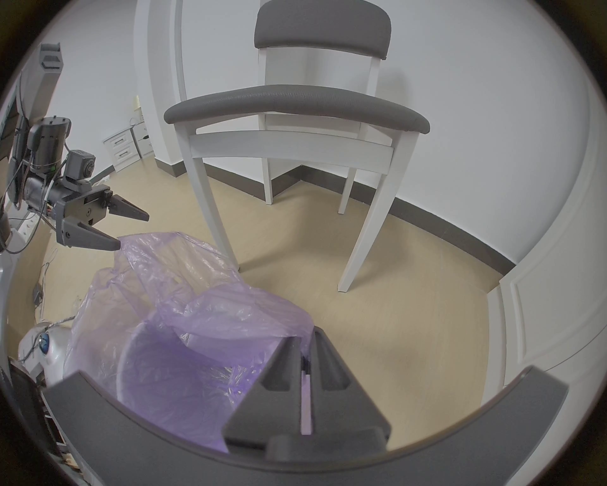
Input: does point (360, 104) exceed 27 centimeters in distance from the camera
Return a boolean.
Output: False
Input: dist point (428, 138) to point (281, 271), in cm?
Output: 71.6
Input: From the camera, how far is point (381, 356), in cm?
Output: 33.6
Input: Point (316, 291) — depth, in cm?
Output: 45.7
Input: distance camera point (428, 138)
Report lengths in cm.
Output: 45.1
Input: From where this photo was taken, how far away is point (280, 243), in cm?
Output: 57.7
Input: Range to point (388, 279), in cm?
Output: 48.9
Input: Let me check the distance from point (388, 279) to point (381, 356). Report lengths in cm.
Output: 23.8
